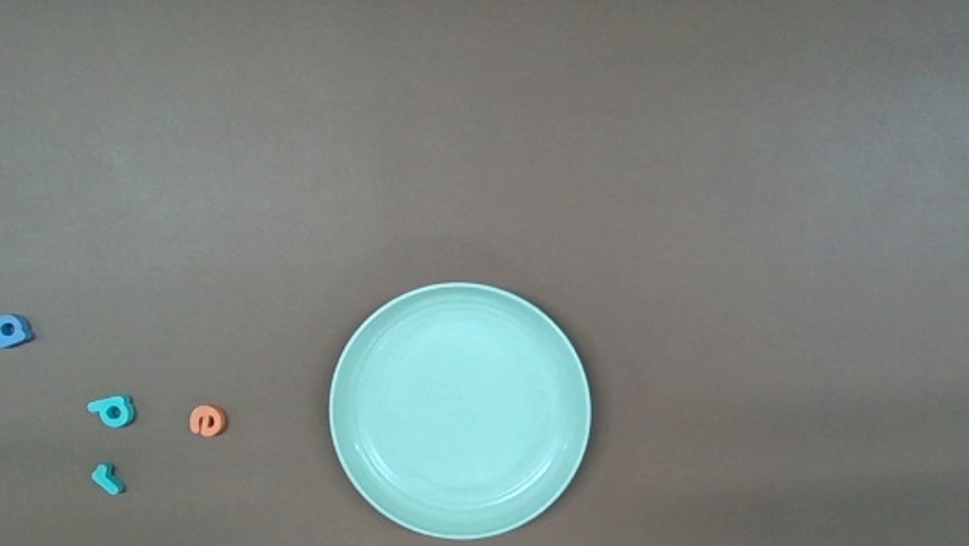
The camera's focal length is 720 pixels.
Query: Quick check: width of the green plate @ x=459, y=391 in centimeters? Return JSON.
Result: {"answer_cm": 19.8}
